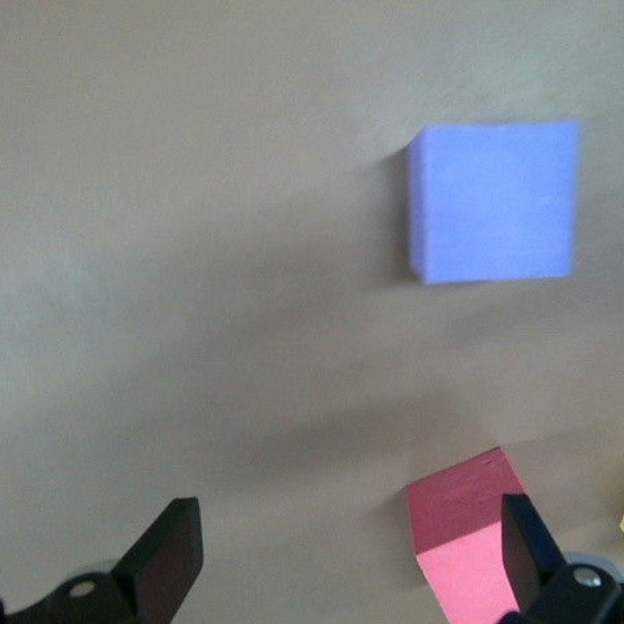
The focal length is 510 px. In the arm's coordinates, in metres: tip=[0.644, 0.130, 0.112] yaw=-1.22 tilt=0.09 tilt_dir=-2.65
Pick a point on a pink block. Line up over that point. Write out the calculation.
Pink block: at (454, 504)
Going straight down, the gripper lands at: (360, 385)
Error right in the image ~ 0.047 m
Error up in the image ~ -0.055 m
Image right, in the arm's axes = (cos(yaw), sin(yaw)) = (cos(-1.22), sin(-1.22)) = (0.344, -0.939)
Image up, in the arm's axes = (-sin(yaw), cos(yaw)) = (0.939, 0.344)
Move = error right * image right + error up * image up = 0.047 * (0.344, -0.939) + (-0.055) * (0.939, 0.344) = (-0.035, -0.063) m
Target = tip + move = (0.644, 0.130) + (-0.035, -0.063) = (0.609, 0.067) m
Distance to move = sqrt((-0.035)**2 + (-0.063)**2) = 0.072 m
Already lined up (within 0.02 m)? 0.072 >= 0.02, so no
